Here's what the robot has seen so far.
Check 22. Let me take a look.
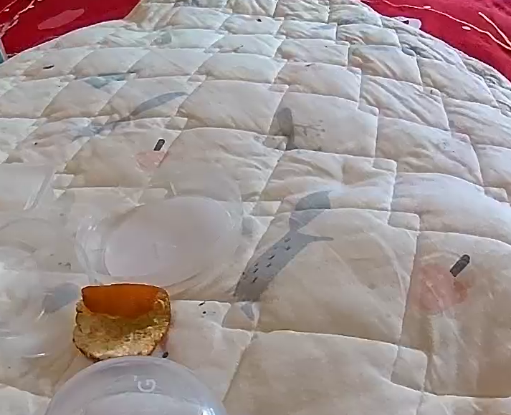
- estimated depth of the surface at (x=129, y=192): 28.0 cm
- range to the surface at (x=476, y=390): 16.0 cm
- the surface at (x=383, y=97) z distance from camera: 36.4 cm
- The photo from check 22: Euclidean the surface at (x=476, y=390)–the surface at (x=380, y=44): 39.6 cm
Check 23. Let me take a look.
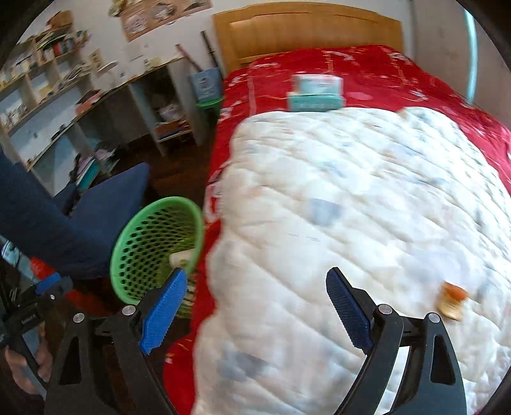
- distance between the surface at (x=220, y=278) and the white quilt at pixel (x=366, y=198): 22.1 cm
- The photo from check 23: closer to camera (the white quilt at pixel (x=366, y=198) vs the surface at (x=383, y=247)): the surface at (x=383, y=247)
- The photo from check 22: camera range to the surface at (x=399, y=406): 15.5 cm
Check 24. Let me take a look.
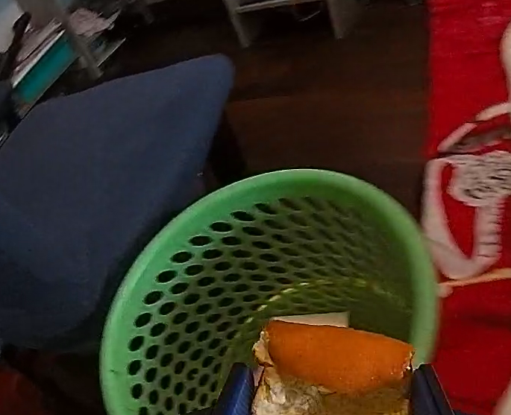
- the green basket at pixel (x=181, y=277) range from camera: 42.6 cm
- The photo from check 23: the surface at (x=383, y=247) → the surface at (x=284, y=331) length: 14.8 cm
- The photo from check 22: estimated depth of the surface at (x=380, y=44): 46.0 cm
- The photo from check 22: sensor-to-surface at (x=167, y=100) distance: 36.6 cm
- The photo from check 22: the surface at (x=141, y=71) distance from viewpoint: 42.4 cm
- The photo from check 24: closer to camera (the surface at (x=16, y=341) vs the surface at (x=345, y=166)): the surface at (x=16, y=341)
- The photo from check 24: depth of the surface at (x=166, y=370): 39.8 cm
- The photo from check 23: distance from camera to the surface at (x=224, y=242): 24.7 cm
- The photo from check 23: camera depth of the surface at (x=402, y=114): 39.7 cm
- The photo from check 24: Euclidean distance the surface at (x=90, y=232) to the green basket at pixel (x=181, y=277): 11.9 cm
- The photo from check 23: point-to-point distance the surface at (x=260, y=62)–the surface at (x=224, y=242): 143.1 cm
